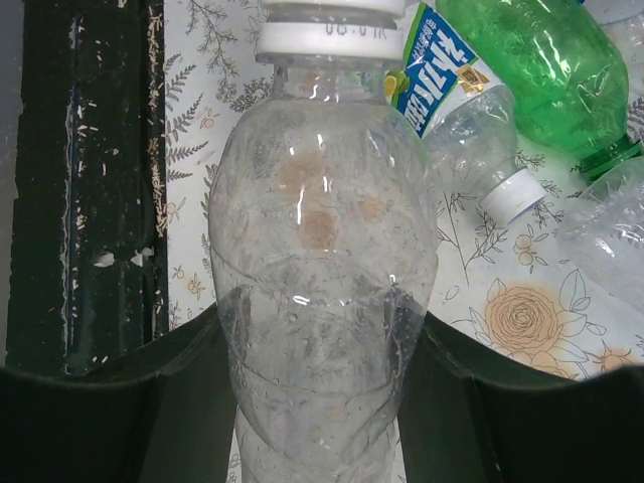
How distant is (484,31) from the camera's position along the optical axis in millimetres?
226

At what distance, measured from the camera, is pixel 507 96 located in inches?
8.12

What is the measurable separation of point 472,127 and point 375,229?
0.155 meters

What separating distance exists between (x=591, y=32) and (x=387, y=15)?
19.9 centimetres

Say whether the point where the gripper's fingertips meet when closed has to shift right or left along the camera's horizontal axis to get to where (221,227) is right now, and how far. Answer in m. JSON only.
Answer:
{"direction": "left", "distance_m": 0.021}

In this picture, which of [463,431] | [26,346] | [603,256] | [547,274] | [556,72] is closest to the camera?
[463,431]

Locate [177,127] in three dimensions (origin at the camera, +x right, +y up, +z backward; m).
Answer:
(-0.115, 0.094, -0.313)

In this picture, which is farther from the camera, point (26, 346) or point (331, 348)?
point (26, 346)

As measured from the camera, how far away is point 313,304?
79 mm

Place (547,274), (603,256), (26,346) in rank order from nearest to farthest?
(603,256) → (547,274) → (26,346)

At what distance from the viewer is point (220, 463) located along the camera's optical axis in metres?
0.107

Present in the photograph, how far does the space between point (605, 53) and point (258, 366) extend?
0.241 m

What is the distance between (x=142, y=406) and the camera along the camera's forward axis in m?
0.061

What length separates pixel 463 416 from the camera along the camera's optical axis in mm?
67

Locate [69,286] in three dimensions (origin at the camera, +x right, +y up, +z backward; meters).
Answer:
(-0.196, -0.031, -0.305)

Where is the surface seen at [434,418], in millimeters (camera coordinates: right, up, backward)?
(24, -37, -85)

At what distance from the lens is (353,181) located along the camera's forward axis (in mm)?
78

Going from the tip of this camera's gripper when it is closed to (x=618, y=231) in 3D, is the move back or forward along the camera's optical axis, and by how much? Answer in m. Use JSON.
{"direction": "forward", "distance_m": 0.023}

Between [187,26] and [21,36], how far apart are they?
6.86 inches

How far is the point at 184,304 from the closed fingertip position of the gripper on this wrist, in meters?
0.166

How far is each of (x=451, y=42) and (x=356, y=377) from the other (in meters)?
0.200

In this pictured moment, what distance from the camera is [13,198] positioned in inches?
13.08

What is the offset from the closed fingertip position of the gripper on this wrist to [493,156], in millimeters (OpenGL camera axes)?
(92, 67, -60)

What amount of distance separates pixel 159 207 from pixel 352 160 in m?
0.272

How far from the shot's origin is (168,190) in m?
0.303

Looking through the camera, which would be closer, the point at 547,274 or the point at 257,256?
the point at 257,256

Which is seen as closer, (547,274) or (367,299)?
(367,299)
